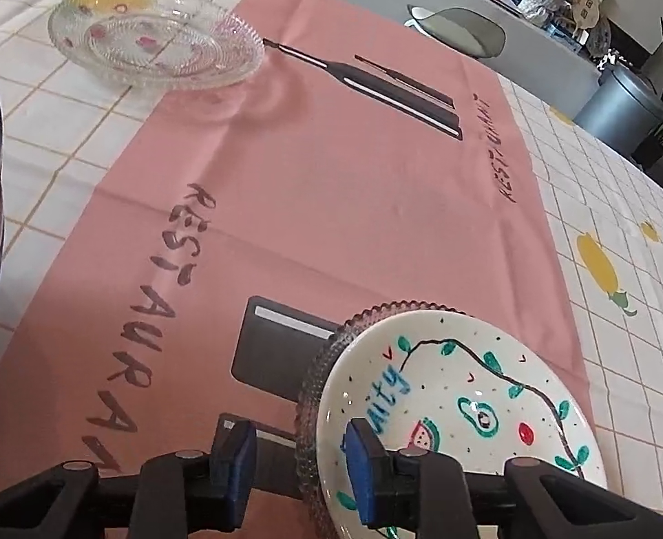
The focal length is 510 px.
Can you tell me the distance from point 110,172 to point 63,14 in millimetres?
162

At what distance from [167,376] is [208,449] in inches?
1.21

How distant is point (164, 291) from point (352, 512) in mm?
111

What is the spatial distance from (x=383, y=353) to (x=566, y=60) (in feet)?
5.722

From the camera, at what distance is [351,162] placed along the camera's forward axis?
30.6cm

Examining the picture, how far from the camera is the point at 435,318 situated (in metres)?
0.217

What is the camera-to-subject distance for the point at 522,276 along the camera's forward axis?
0.312 metres

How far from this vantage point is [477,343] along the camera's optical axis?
0.734 feet

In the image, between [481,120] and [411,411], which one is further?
[481,120]

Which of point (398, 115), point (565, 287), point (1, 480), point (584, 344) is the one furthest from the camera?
point (398, 115)

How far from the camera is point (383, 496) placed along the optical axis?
0.097m

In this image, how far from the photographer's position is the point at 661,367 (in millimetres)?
333

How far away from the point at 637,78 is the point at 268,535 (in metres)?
1.861

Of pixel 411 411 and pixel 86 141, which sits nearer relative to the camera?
pixel 411 411

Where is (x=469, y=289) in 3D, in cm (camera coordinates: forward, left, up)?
(27.9, -7.7, -1.0)

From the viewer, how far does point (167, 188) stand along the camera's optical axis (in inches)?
9.07

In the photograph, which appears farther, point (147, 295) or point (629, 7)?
point (629, 7)

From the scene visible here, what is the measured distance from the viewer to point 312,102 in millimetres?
334

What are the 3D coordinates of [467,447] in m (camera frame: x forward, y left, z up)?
(0.193, -0.055, -0.071)

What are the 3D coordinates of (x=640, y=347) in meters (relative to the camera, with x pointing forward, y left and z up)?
(0.333, -0.234, -0.054)

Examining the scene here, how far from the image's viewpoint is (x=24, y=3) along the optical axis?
0.287m

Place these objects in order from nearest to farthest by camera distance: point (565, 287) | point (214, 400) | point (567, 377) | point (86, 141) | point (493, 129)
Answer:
point (214, 400)
point (86, 141)
point (567, 377)
point (565, 287)
point (493, 129)

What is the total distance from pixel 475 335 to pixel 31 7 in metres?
0.359
